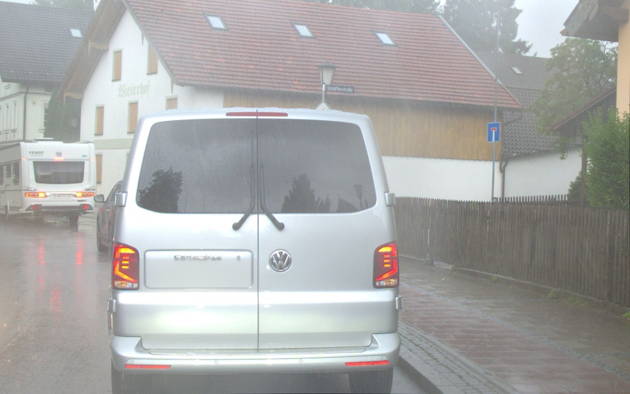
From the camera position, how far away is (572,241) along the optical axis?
43.6 feet

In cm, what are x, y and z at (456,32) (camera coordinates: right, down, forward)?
(645, -714, 5060)

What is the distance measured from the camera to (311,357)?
6647 mm

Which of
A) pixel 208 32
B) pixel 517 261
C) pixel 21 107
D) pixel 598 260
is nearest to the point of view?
pixel 598 260

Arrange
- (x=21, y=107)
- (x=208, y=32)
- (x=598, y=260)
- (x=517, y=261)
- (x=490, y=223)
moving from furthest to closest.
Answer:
(x=21, y=107) > (x=208, y=32) > (x=490, y=223) > (x=517, y=261) > (x=598, y=260)

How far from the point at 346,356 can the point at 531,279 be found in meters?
8.35

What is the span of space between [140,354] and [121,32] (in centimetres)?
4323

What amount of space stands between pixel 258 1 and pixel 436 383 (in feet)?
139

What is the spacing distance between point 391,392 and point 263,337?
0.82 m

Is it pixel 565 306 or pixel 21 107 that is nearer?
pixel 565 306

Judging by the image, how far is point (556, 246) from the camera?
543 inches

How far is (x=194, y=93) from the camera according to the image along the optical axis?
42.0 meters

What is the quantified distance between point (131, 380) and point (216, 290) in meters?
0.71

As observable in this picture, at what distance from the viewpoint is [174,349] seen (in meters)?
6.55

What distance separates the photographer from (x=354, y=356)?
6.66 meters

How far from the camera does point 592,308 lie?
12.5 m

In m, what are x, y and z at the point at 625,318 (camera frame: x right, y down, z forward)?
(3.26, 1.30, 11.73)

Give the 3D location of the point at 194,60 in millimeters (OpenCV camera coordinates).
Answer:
(-4381, -4839, 41520)

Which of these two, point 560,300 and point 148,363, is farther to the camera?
point 560,300

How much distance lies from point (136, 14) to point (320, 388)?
42.3 meters

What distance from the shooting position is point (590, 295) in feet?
42.0

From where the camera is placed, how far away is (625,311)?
11.7 m

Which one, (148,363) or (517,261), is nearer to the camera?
(148,363)
